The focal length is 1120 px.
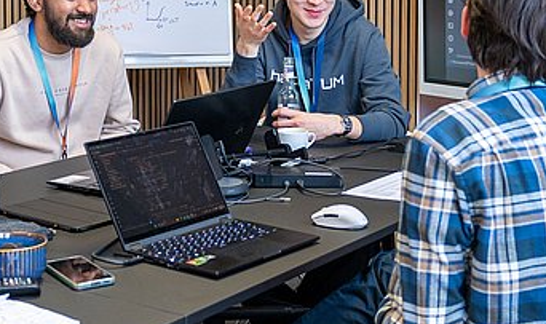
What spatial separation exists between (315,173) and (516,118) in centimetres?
134

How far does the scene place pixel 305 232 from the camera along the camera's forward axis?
2.71 meters

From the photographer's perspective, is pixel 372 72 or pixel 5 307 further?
pixel 372 72

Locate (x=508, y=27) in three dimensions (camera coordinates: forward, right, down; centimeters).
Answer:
(207, 43, -25)

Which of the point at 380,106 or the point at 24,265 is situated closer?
the point at 24,265

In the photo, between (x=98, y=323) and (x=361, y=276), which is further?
(x=361, y=276)

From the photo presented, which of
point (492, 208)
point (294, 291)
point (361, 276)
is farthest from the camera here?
point (294, 291)

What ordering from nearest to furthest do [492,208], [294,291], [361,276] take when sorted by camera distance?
[492,208], [361,276], [294,291]

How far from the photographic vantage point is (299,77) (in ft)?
13.8

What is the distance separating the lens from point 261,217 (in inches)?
113

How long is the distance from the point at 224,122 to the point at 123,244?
0.90 m

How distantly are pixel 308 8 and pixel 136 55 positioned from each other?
1.94 meters

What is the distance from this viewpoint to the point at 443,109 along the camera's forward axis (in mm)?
1979

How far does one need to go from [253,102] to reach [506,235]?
4.98 feet

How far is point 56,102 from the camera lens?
155 inches

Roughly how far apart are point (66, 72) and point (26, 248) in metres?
1.82

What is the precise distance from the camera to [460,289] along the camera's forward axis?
2013mm

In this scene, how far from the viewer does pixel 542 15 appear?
6.79 feet

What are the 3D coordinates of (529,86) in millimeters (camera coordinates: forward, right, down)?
(2073, 469, -138)

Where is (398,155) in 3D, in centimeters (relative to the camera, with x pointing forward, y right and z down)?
(379, 42, -2)

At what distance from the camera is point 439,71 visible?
17.4 feet

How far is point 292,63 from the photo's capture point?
4.22 metres

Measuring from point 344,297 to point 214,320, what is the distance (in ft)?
2.43
